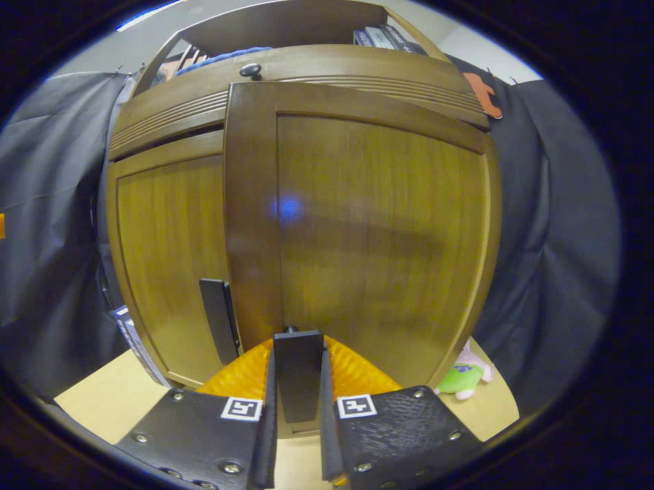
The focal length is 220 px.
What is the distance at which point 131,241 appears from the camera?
8.45 inches

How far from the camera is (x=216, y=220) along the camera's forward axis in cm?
20.0

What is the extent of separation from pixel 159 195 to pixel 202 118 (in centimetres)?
11.6

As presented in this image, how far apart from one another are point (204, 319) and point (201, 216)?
0.15m

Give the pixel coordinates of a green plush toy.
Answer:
(462, 378)

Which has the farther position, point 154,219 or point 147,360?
point 147,360

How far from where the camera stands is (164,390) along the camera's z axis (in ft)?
1.02

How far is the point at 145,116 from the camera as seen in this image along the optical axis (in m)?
0.18

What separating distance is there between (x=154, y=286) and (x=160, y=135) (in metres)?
0.23

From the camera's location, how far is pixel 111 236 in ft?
0.68

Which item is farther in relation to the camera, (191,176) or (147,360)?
(147,360)

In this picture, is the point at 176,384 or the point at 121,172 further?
the point at 176,384

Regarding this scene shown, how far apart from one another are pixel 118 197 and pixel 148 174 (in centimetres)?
7.9

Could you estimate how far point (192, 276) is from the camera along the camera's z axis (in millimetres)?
219

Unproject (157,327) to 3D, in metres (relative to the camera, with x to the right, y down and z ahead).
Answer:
(-0.272, 0.155, 0.253)

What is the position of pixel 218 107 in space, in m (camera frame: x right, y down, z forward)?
(-0.113, -0.178, 0.177)

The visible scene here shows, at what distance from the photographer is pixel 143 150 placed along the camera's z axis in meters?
0.20

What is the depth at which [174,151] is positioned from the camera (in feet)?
0.60
